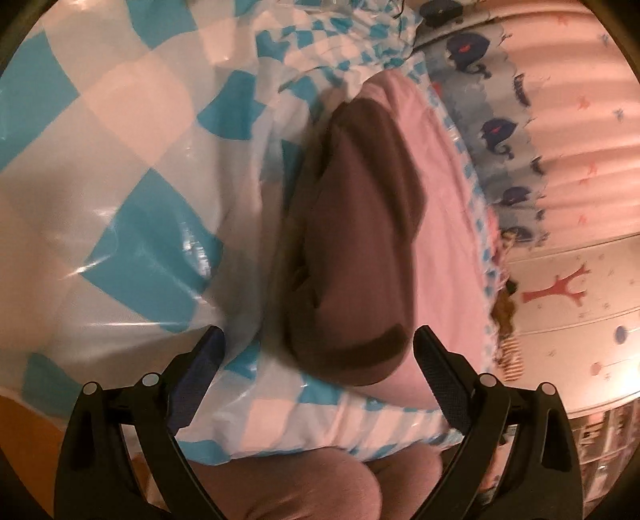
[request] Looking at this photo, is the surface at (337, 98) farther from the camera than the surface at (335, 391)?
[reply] yes
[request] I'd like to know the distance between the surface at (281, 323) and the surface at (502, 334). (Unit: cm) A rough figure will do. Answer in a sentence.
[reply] The segment joining the surface at (281, 323) and the surface at (502, 334) has a length of 170 cm.
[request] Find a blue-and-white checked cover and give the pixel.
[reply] (120, 160)
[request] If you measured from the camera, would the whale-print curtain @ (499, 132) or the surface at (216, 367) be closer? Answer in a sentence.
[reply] Of the whale-print curtain @ (499, 132) and the surface at (216, 367), the camera is closer to the surface at (216, 367).
